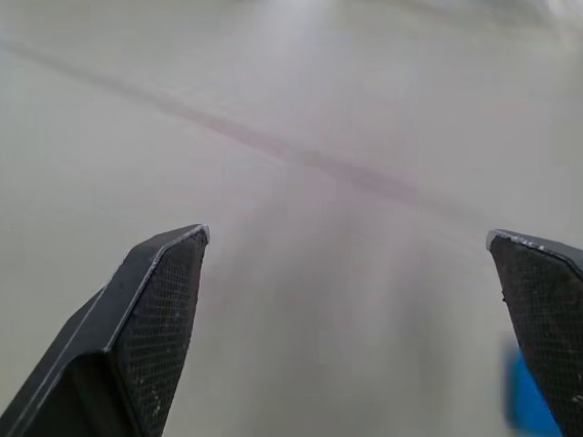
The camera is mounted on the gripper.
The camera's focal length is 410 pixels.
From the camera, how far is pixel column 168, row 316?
The camera is 7.4 cm from pixel column 168, row 316.
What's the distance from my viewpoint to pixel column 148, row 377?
Pixel column 148, row 377 sits about 6.6 cm away.
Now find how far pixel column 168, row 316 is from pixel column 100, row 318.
It's about 1.6 cm.
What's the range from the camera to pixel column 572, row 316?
Its depth is about 7.1 cm.
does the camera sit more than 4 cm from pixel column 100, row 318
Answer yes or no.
Yes
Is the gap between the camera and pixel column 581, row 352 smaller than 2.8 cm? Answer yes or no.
No
